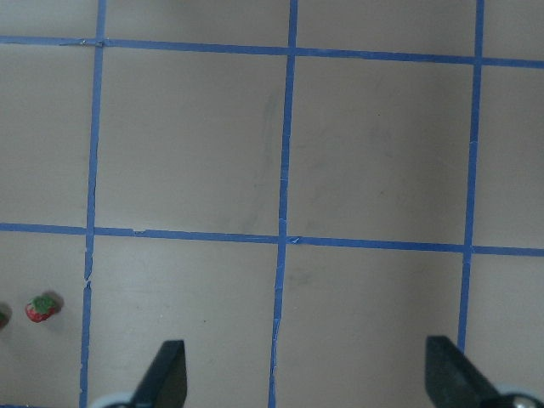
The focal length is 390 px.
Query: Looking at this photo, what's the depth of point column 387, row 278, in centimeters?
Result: 50.4 centimeters
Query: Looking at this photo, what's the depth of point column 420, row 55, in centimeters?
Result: 49.6 centimeters
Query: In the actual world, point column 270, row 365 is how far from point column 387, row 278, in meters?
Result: 0.186 meters
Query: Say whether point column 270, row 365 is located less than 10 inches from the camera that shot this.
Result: no
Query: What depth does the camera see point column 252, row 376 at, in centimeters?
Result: 50.7 centimeters
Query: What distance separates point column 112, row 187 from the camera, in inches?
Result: 19.7 inches
